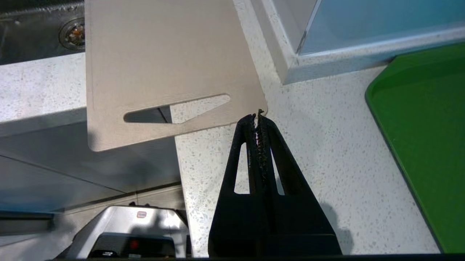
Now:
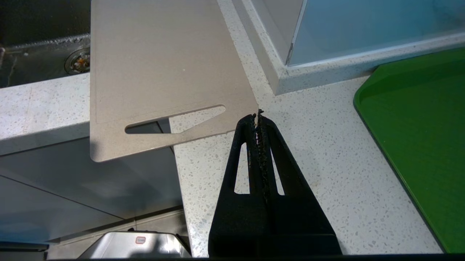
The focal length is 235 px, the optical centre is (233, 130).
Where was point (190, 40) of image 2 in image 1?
[193, 19]
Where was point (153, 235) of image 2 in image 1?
[154, 211]
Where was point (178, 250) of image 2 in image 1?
[178, 226]
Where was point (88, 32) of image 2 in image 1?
[83, 1]
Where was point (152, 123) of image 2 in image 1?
[152, 109]
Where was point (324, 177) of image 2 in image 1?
[329, 175]
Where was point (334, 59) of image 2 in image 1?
[349, 48]
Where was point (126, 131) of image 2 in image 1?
[125, 119]
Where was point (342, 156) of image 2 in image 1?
[349, 154]
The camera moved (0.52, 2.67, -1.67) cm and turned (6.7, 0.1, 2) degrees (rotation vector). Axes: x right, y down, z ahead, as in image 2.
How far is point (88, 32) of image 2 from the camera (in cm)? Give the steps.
Same point in image 1: (83, 1)
Lens distortion: small
Corrected for the turn = (83, 1) rotated by (-6.7, -0.1, -2) degrees = (87, 40)
Shift in y = 40 - 32 = 8 px, too small to triangulate
Estimated depth: about 75.8 cm
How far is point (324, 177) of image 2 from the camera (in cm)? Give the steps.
Same point in image 1: (329, 175)
Lens distortion: small
Corrected for the turn = (329, 175) rotated by (-6.7, -0.1, -2) degrees = (333, 201)
Shift in y = 201 - 177 = 24 px
Pixels from centre = 201 - 130 = 71 px
Depth = (focal length * move down - pixels from centre * move ahead) / shift = (235 * 2.67 - 71 * (-1.67)) / 24 = (627.45 - (-118.57)) / 24 = 746.02 / 24 = 31.1 cm
